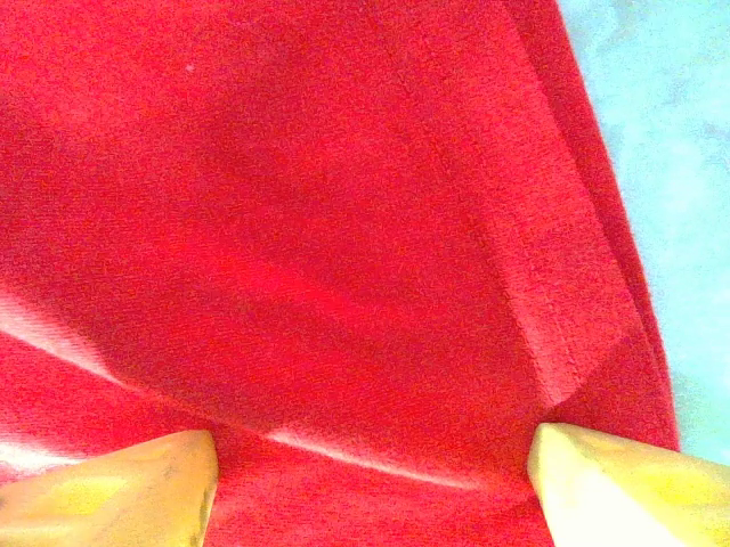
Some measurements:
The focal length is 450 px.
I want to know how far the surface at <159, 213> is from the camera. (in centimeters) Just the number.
7.8
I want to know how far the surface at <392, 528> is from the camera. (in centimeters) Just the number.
9.6
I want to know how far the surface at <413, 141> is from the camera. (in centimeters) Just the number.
7.5
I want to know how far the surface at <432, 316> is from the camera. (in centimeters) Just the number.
8.2
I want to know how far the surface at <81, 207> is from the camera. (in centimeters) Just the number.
7.7
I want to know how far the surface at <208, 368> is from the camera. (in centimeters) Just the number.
8.2
